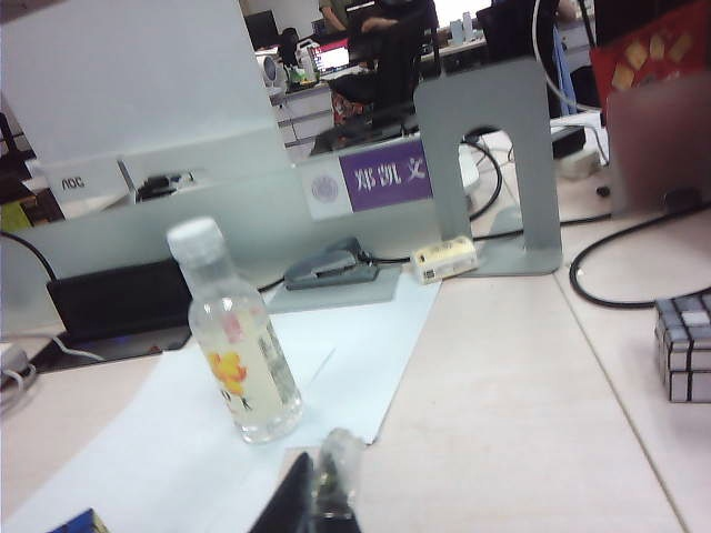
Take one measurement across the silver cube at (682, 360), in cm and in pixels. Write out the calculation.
True size ≈ 8.3 cm
Edge pixels: (682, 295), (682, 402)
Apparent size = 402 - 295 = 107 px
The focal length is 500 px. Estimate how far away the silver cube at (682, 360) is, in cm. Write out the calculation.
Depth = focal length × true size / apparent size = 500 × 8.3 / 107 = 38.8 cm
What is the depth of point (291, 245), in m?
0.74
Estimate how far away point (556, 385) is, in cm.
43.3
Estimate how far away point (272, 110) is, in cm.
78.7
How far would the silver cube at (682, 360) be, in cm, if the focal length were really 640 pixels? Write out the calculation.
Depth = focal length × true size / apparent size = 640 × 8.3 / 107 = 49.6 cm
